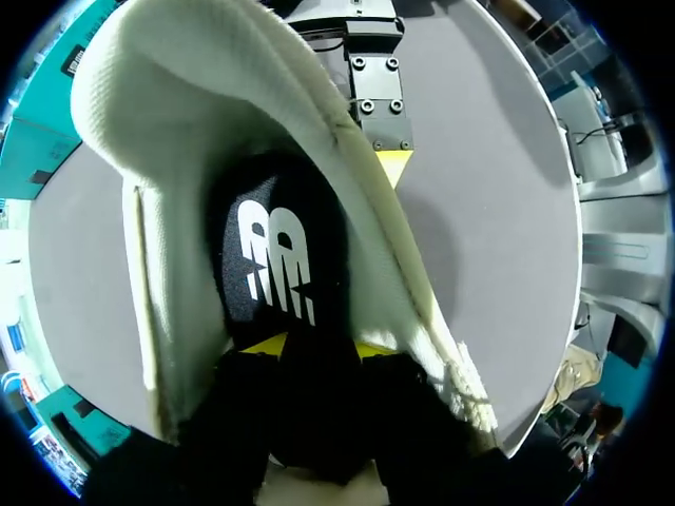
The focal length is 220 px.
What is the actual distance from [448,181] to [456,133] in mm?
44

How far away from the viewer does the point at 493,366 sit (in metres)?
0.144

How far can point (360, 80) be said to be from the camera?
0.225 ft

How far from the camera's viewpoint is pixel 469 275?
137mm

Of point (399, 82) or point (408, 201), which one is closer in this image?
point (399, 82)

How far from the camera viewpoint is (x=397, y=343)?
8.0 cm

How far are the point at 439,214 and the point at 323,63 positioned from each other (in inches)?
5.58

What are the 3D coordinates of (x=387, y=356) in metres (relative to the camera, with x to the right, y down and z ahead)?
(0.022, 0.040, 0.077)

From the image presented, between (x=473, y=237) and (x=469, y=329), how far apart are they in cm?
7.0

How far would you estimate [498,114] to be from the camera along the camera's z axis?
13.3 centimetres

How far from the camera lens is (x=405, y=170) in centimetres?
13.2

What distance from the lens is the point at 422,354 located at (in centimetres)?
7.0

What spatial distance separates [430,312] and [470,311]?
0.105 metres

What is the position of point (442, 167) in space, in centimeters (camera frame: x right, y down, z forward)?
(7.8, -5.9, 13.3)

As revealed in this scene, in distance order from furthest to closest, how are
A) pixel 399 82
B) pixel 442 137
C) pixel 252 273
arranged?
pixel 442 137, pixel 252 273, pixel 399 82

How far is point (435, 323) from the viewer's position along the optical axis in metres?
0.068
